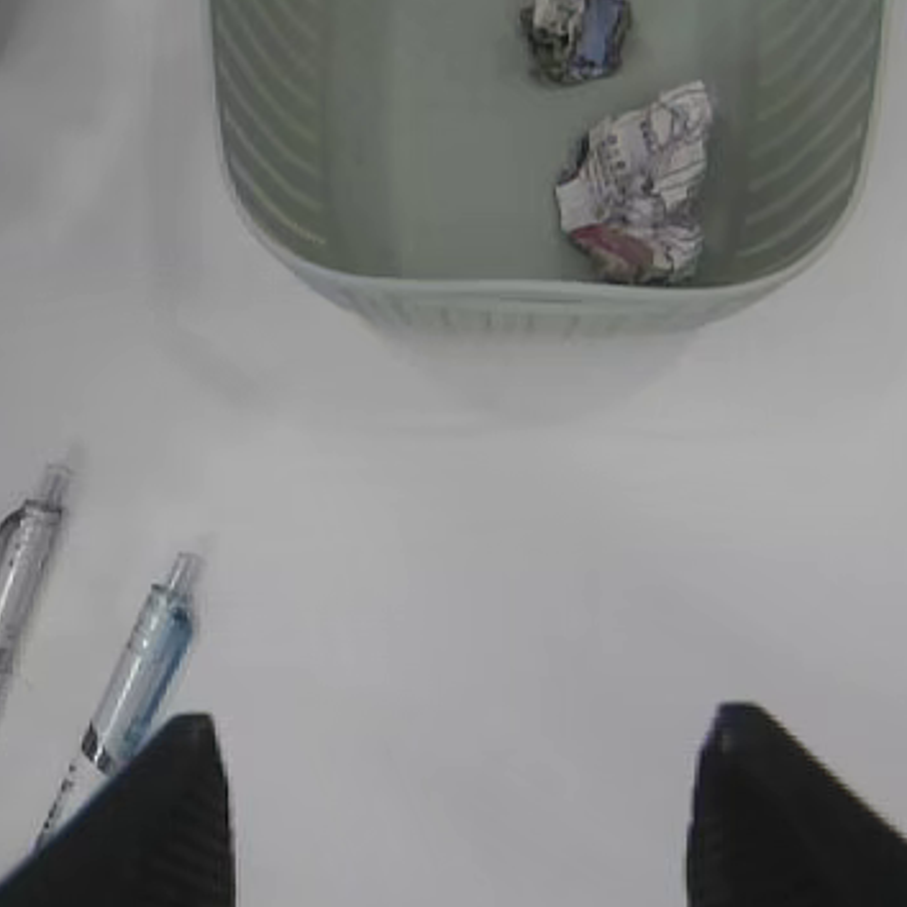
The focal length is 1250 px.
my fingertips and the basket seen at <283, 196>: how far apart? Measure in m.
0.230

